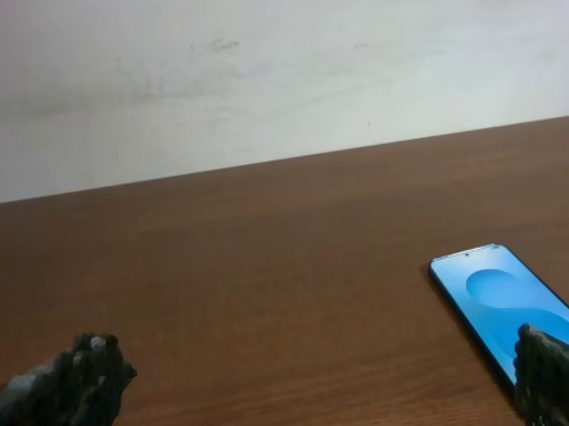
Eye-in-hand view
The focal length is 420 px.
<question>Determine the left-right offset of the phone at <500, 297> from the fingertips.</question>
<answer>14.0 cm to the right.</answer>
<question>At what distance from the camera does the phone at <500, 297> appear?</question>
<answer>~32.8 cm.</answer>
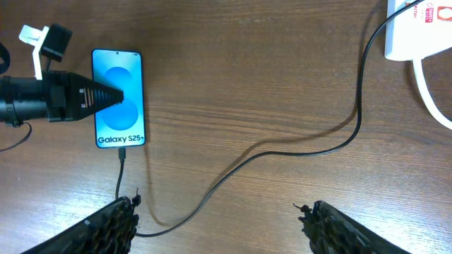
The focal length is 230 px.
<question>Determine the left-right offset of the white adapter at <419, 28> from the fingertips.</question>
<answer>23.5 cm to the right.</answer>
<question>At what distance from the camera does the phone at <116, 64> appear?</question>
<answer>~38.3 cm.</answer>
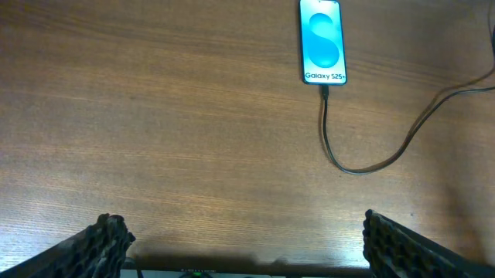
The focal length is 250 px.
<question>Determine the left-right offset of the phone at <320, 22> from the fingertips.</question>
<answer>12.5 cm to the right.</answer>
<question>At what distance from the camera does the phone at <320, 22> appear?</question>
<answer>~43.2 cm.</answer>
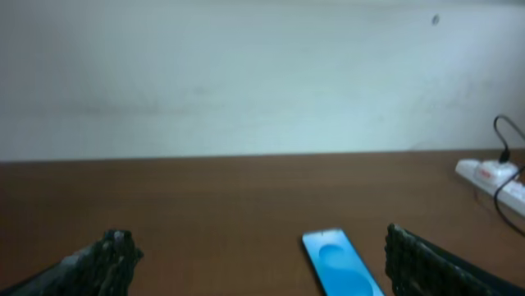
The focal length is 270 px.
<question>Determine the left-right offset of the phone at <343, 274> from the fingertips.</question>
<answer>11.5 cm to the right.</answer>
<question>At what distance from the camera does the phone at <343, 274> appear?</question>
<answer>~38.0 cm.</answer>
